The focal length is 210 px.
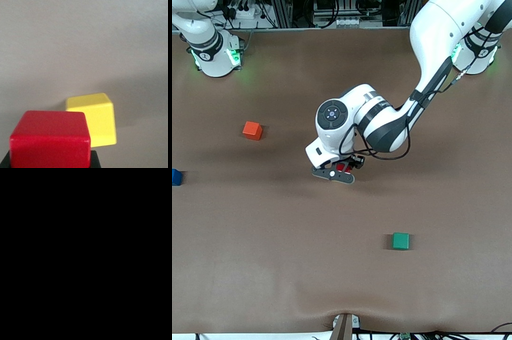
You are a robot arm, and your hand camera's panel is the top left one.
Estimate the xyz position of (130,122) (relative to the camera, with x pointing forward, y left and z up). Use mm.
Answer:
(283, -62, -53)

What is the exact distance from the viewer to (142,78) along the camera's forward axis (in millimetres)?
273

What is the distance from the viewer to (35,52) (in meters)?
0.257

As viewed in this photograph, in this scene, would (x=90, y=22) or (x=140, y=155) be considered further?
(x=140, y=155)

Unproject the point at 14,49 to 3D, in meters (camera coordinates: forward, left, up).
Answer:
(0.255, 0.089, 0.044)

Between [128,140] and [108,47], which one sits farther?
[128,140]

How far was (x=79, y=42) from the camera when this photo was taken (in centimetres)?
25.9

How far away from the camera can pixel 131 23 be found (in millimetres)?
260

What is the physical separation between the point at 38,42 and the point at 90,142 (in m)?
0.169

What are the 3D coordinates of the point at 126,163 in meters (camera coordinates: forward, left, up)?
(0.293, -0.059, -0.113)

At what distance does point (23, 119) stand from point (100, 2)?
0.576 ft

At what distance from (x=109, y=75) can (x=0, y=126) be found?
0.538 ft

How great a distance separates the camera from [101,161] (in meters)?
0.291

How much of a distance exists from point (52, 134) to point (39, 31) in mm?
165

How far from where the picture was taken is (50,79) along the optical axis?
26.5cm

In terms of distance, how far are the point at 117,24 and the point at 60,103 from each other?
0.402 ft

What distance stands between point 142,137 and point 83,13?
18.3 cm

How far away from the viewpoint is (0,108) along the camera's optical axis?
268 millimetres

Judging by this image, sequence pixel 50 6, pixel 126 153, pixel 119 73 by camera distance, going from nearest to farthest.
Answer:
pixel 50 6 < pixel 119 73 < pixel 126 153

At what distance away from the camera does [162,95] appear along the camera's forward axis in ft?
0.915

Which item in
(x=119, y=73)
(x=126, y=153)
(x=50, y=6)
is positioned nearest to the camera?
(x=50, y=6)

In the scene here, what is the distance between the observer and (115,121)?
0.281 metres

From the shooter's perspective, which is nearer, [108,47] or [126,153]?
[108,47]
